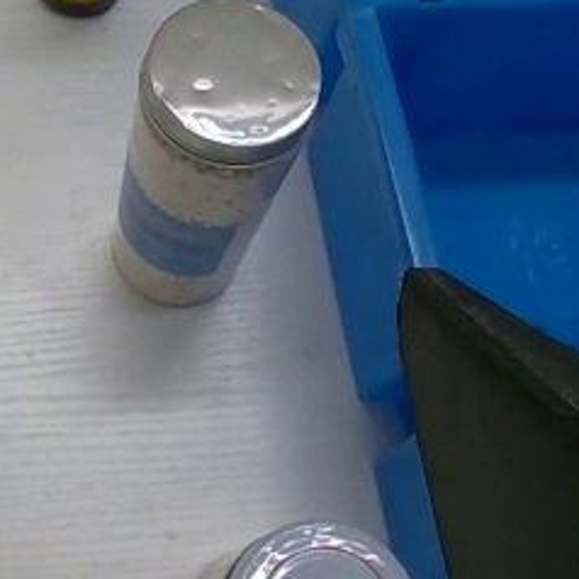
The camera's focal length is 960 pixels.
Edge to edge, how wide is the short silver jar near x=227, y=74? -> 5.6 cm
